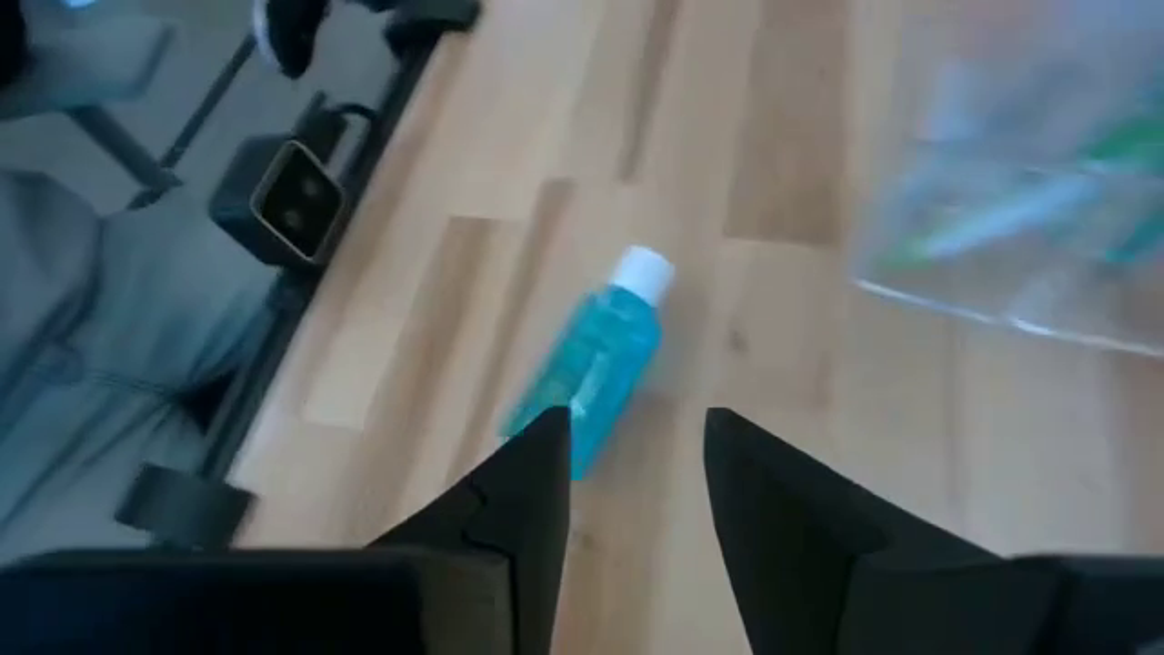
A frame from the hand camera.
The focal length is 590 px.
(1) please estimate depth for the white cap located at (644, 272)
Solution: 23 centimeters
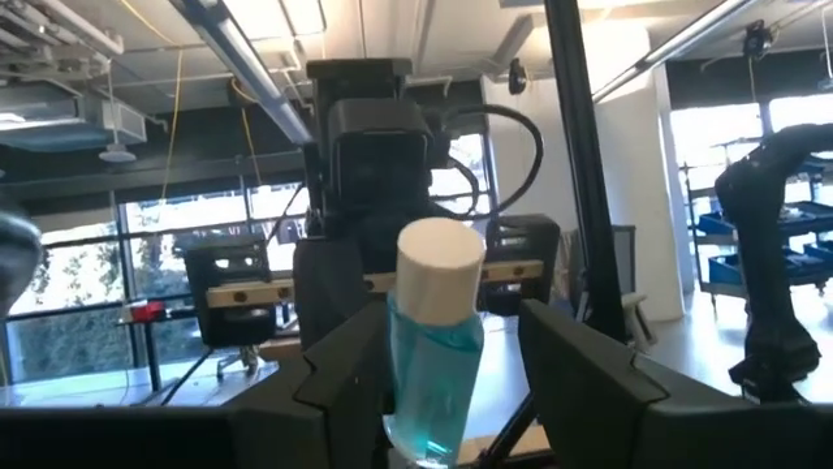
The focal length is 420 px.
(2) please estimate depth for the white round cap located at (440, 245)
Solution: 11 centimeters
